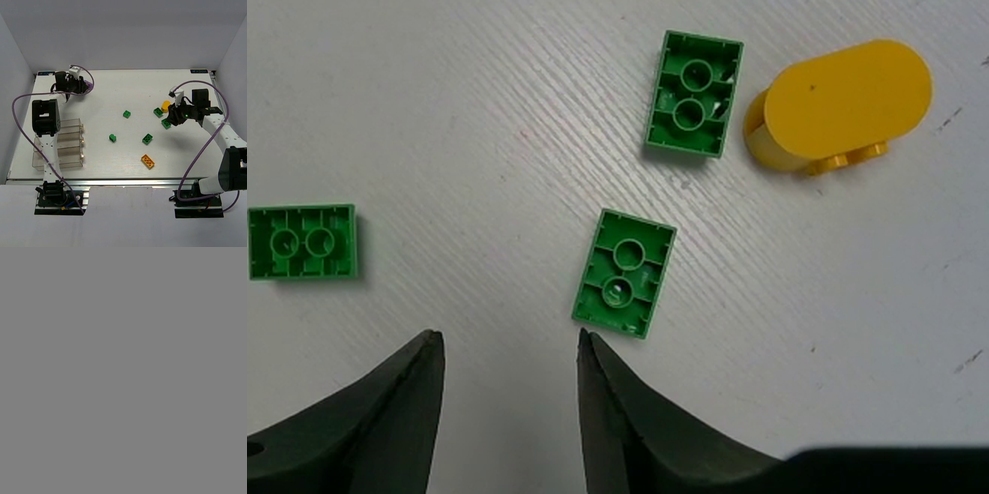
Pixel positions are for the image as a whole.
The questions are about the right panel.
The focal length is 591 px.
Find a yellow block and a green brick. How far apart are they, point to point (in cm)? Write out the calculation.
Yellow block: pixel (842, 105), depth ≈ 22.5 cm
Green brick: pixel (624, 273), depth ≈ 24.5 cm
Offset across the image ≈ 10.4 cm
Depth offset = 24.5 - 22.5 = 2.0 cm
Distance = √(offset across the image² + depth offset²) = √(10.4² + 2.0²) = 10.6 cm
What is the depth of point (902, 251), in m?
0.253
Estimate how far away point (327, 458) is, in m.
0.073
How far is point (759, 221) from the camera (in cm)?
25.8
